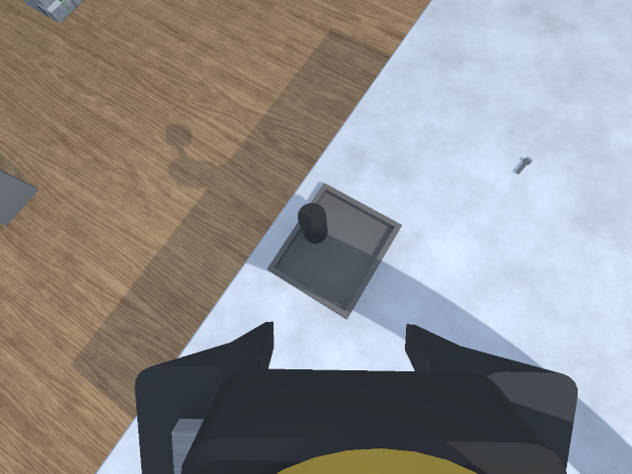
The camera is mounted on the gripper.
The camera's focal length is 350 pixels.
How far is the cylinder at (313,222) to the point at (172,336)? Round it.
~91 centimeters.
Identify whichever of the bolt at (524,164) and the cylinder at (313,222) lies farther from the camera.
The bolt.
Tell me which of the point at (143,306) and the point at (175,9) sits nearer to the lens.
The point at (143,306).
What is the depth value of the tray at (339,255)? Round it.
~34 centimeters.
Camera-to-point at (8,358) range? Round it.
~106 centimeters.
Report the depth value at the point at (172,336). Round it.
~104 centimeters.
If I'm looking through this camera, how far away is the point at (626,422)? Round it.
~29 centimeters.
